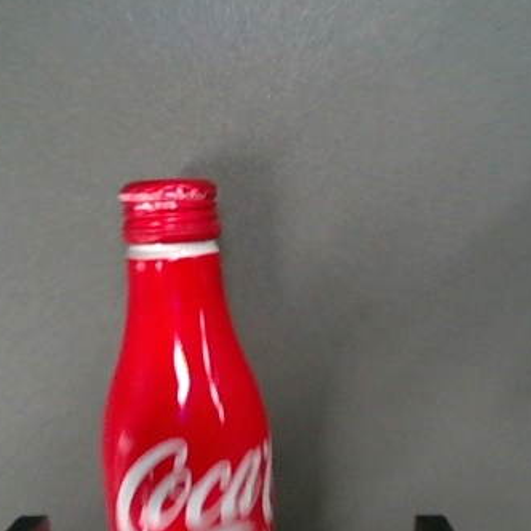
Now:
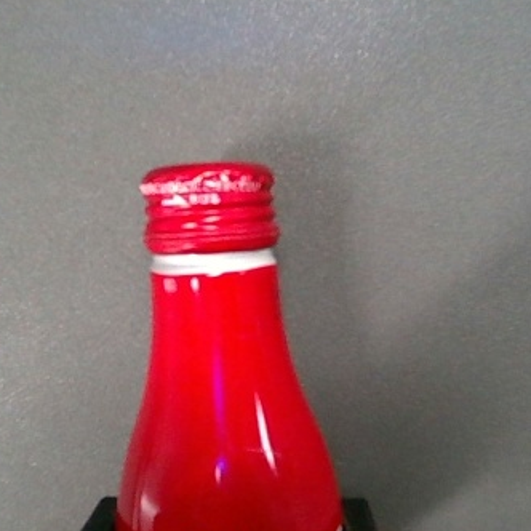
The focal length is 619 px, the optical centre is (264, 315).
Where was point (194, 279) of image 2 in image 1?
[158, 262]
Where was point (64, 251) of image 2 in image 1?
[59, 241]
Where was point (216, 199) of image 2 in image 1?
[174, 205]
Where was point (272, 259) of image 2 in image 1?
[216, 248]
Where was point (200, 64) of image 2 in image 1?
[165, 100]
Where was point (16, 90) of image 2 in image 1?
[22, 116]
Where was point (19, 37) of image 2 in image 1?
[25, 76]
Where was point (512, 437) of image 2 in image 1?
[401, 385]
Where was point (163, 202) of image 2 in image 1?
[136, 207]
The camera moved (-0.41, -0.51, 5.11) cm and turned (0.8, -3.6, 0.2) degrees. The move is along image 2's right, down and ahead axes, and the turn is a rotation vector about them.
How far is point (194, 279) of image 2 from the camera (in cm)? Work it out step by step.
Match in image 1: (158, 262)
Lens distortion: small
Corrected for the turn = (158, 262) rotated by (-0.8, 3.6, -0.2) degrees = (198, 271)
Shift in y = 271 − 279 = -8 px, too small to triangulate
Depth by eye ≈ 11.3 cm
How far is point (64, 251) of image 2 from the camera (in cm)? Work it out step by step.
Match in image 1: (59, 241)
Lens distortion: small
Corrected for the turn = (59, 241) rotated by (-0.8, 3.6, -0.2) degrees = (101, 252)
Shift in x = 101 − 64 = 37 px
Pixels from centre = 101 − 264 = -163 px
Depth = (focal length × move right − pixels from centre × move ahead) / shift = (619 × (-0.41) − (-163) × 5.11) / 37 = (-253.79 − (-832.93)) / 37 = 579.14 / 37 = 15.7 cm
